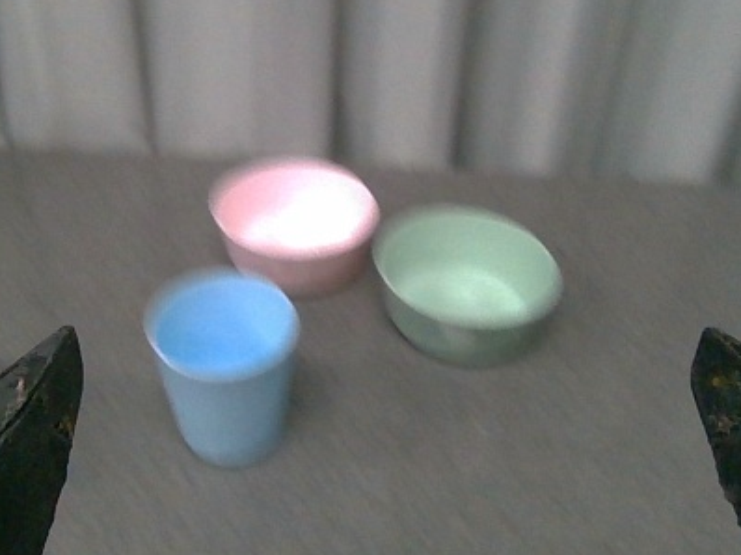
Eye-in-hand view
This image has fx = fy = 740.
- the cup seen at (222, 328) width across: 7.0 cm
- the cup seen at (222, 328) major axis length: 10.7 cm
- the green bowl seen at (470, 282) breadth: 12.2 cm
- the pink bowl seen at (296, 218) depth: 60.1 cm
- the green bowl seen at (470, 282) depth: 53.7 cm
